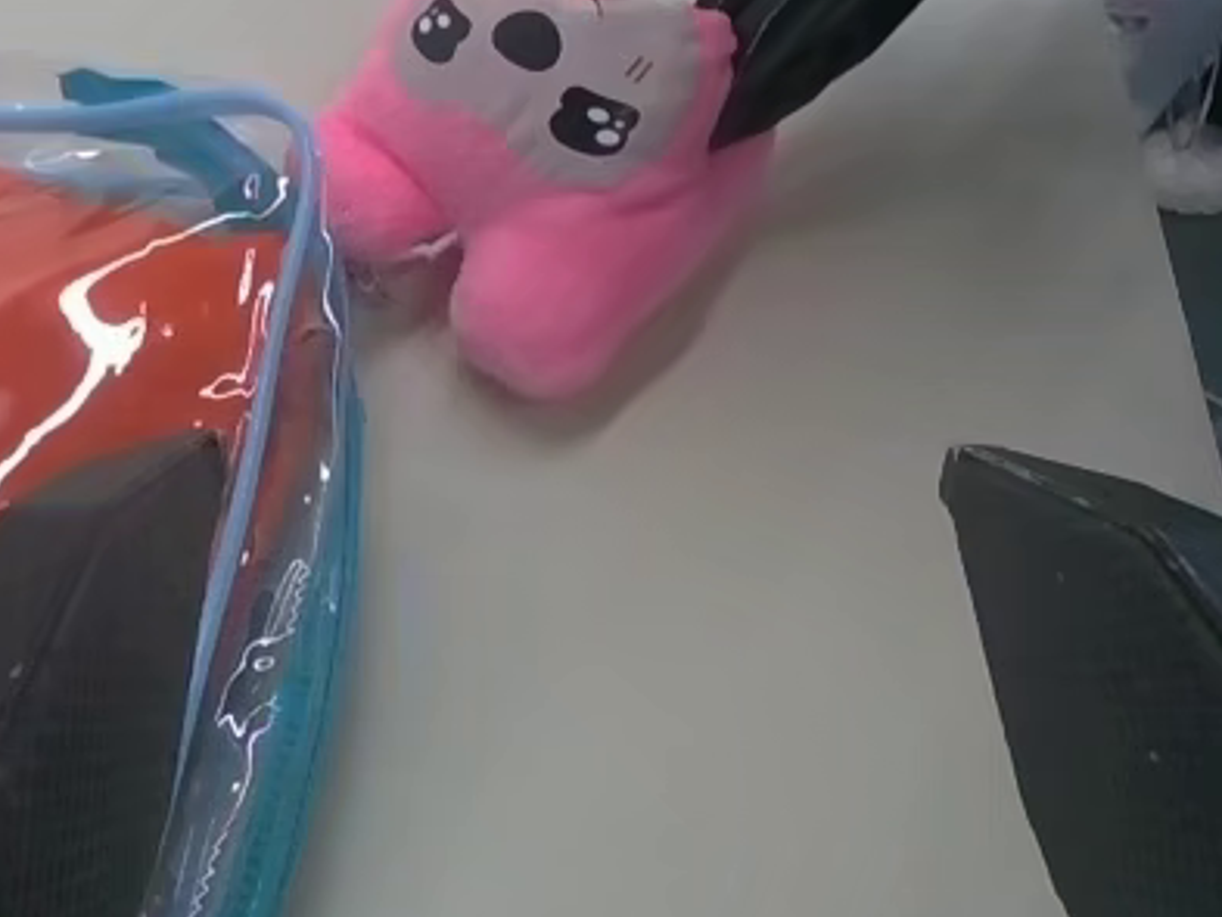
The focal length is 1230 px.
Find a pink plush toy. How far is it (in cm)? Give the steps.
Position in the image: (530, 110)
Opposite edges: (394, 12), (691, 272)
Size in pixels = √((691 - 394)² + (272 - 12)²) = 395 px
True size ≈ 8.3 cm
Distance = focal length × true size / size in pixels = 1230 × 8.3 / 395 = 25.8 cm
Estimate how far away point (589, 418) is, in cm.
25.0
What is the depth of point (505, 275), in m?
0.244
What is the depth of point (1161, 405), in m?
0.254
